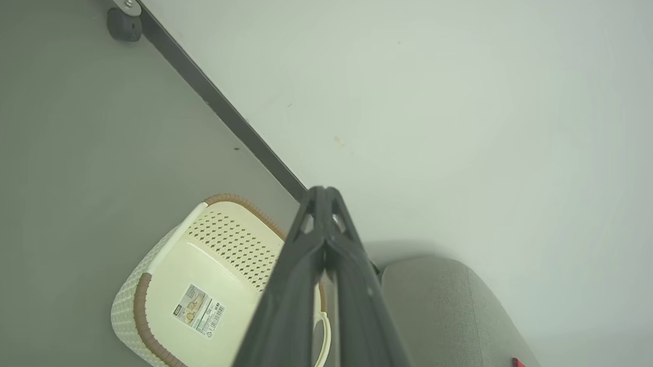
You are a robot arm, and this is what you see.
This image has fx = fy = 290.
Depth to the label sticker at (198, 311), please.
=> 49.8 centimetres
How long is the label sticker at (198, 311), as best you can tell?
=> 8.0 centimetres
